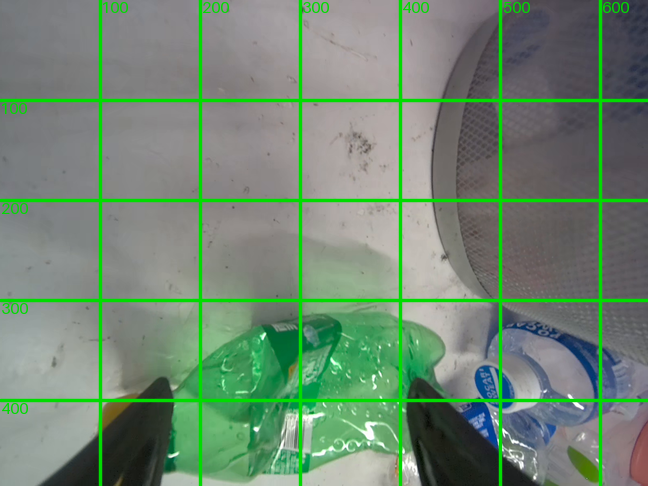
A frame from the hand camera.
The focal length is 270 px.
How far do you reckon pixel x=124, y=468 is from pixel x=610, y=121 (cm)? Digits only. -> 18.7
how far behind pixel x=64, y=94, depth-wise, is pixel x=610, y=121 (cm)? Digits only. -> 2.2
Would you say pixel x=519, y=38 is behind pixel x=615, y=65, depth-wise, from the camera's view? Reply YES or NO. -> YES
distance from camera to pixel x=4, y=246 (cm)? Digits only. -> 8.8
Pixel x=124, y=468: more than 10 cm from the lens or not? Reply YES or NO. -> NO
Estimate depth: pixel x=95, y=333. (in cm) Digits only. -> 10.7
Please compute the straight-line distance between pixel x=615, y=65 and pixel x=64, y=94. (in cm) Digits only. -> 20.4
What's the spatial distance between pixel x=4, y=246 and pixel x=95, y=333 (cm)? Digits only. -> 4.5
